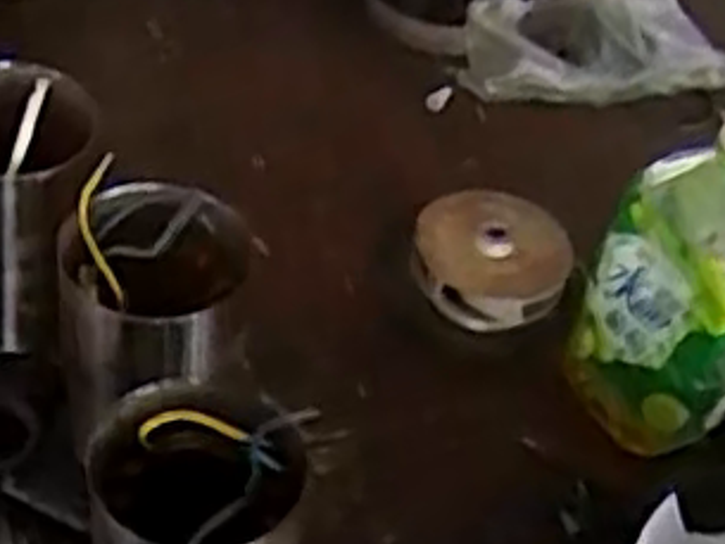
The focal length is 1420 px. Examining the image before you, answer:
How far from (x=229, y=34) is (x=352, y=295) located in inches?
10.65

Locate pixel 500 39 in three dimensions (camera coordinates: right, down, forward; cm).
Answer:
(10.0, -17.1, 105.1)

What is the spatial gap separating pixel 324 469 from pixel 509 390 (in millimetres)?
134

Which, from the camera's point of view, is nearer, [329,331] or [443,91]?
[329,331]

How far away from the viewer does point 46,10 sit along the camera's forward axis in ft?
3.56

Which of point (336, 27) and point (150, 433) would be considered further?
point (336, 27)

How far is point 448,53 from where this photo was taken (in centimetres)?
106.9

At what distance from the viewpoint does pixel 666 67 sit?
3.537 feet

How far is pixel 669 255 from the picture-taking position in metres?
0.77

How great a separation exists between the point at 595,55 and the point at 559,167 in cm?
8.7

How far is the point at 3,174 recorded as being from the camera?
2.276ft

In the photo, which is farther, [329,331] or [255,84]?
[255,84]

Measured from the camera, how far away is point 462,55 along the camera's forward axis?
106.9cm

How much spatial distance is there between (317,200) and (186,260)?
1.155ft

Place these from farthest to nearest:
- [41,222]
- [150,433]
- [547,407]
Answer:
[547,407] > [41,222] > [150,433]

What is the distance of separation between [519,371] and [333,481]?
0.491 feet

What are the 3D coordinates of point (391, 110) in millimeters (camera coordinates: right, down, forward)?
(21, -120, 1056)

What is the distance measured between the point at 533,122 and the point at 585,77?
1.98 inches

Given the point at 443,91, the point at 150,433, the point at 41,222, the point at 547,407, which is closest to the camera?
the point at 150,433

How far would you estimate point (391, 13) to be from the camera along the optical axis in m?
1.07

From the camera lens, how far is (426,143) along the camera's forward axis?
106.3 cm

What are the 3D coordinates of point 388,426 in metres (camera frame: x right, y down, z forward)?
(0.015, 0.092, 0.846)

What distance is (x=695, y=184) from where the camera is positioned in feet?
2.51
